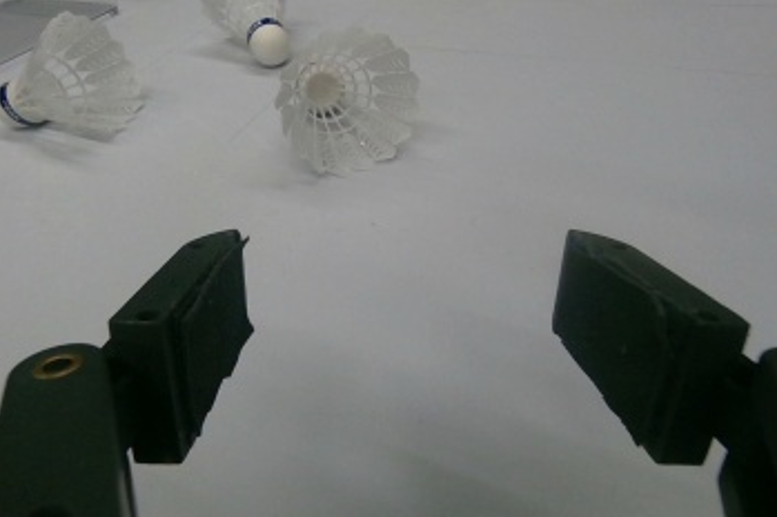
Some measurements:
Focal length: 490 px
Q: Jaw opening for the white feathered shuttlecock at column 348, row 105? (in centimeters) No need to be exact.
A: about 6 cm
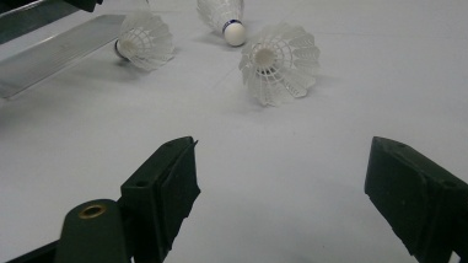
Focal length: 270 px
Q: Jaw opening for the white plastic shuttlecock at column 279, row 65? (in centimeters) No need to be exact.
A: about 6 cm
